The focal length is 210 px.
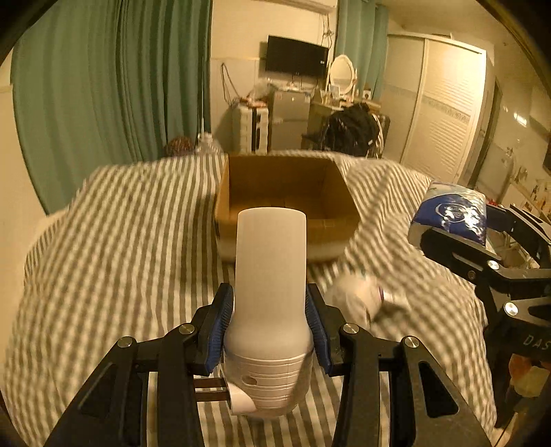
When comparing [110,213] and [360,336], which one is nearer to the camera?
[360,336]

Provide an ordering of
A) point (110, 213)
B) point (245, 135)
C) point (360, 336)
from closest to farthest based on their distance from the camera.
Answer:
point (360, 336) → point (110, 213) → point (245, 135)

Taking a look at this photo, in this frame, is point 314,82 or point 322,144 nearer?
point 322,144

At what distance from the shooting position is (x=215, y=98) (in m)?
1.81

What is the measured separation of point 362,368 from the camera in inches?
2.12

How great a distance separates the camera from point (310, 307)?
0.309 feet

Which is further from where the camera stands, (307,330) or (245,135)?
(245,135)

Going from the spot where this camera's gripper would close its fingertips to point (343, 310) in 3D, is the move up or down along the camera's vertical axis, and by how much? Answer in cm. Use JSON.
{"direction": "down", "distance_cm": 5.0}

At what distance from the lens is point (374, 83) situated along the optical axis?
205.8 centimetres

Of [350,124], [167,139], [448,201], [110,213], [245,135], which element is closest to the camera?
[448,201]

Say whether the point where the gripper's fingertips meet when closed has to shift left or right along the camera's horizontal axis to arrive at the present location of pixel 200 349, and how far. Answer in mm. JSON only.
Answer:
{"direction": "left", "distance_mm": 25}

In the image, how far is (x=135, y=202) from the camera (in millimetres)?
351

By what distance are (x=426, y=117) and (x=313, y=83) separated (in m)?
1.43

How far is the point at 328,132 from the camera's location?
1352 millimetres

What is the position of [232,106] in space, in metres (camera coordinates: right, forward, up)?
(-0.365, 1.886, 1.335)

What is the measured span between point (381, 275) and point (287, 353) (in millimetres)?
311

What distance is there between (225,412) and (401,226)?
1.495 feet

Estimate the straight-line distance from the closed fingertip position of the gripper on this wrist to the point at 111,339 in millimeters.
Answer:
211

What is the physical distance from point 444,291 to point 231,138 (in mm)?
2335

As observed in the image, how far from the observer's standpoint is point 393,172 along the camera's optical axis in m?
0.48

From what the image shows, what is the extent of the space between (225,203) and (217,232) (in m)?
0.09

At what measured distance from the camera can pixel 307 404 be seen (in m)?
0.18

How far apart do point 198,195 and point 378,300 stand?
1.262 feet

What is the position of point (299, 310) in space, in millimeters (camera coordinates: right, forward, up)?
(14, 87, -32)

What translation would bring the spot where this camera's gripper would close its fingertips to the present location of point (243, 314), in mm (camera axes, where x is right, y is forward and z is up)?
(-10, -46, 2)

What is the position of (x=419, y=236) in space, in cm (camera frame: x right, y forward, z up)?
(9.8, 11.1, -0.1)

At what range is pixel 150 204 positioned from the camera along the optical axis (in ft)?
1.23
